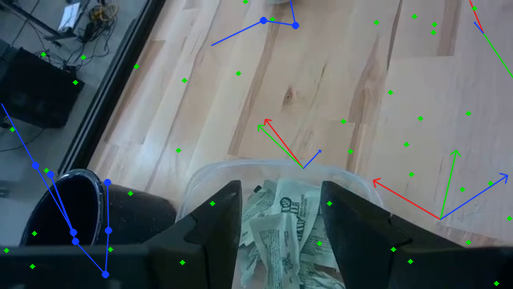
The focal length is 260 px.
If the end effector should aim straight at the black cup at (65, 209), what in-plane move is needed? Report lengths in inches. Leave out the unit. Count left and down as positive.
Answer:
[+7.2, +3.0]
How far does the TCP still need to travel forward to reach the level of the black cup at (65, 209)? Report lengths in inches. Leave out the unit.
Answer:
3.9
